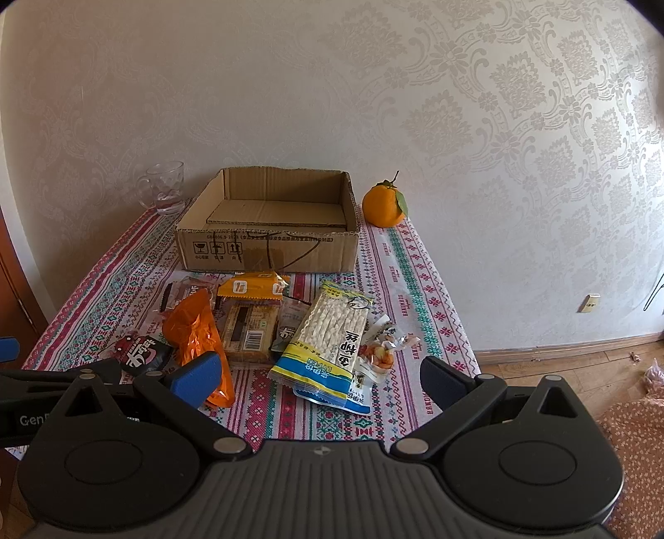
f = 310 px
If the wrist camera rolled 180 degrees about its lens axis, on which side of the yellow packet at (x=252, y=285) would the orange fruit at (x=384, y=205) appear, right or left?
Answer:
Left
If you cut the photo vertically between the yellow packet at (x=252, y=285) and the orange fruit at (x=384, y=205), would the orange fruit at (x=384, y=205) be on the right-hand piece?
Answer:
Yes
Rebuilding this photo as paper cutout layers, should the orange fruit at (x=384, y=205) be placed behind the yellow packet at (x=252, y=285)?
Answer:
Yes
